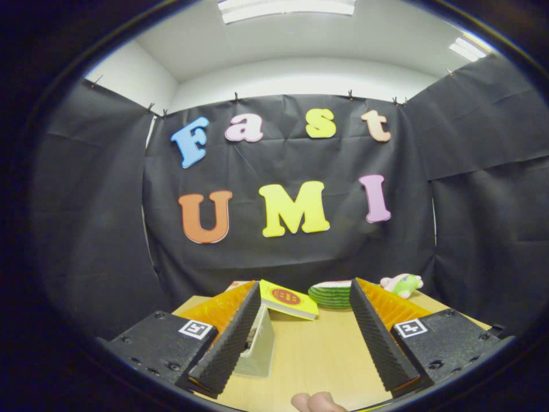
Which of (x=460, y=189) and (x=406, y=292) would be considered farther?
(x=460, y=189)

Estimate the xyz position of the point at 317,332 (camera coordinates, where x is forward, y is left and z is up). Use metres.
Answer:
(0.496, -0.130, -0.521)

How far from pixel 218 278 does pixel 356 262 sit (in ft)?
2.514

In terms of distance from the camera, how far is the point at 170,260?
943mm

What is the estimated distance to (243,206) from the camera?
3.160 feet

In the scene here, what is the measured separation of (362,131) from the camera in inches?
38.00

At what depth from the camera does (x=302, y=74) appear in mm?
1096

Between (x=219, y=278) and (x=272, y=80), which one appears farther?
(x=272, y=80)

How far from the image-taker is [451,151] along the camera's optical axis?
2.023 feet

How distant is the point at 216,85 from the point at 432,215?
1.937m

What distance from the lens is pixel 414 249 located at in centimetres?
83.5

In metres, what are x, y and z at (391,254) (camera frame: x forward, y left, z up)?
(0.869, -0.662, -0.328)

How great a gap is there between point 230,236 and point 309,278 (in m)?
0.484

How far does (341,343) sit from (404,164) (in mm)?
1130

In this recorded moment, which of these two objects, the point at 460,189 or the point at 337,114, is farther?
the point at 337,114

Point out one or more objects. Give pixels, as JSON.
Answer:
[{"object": "wooden table", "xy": [310, 355]}]

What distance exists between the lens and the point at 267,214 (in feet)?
3.119

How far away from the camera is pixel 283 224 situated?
37.16 inches
